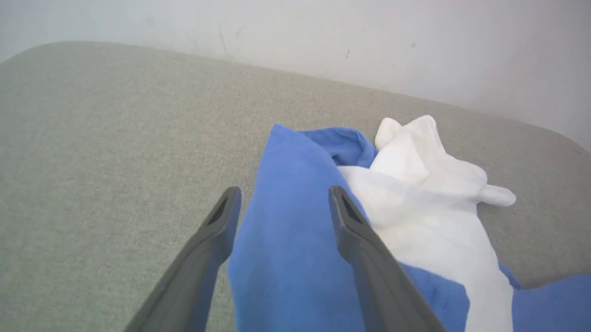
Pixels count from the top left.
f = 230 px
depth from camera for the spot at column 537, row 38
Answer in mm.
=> Roughly 434 millimeters
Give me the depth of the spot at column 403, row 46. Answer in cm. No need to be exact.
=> Roughly 47 centimeters
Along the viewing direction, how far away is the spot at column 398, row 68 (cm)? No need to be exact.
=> Roughly 51 centimeters
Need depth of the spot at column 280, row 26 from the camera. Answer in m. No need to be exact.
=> Roughly 0.45 meters
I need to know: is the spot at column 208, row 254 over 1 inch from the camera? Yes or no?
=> Yes
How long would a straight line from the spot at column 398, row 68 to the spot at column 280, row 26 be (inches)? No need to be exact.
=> Roughly 11 inches
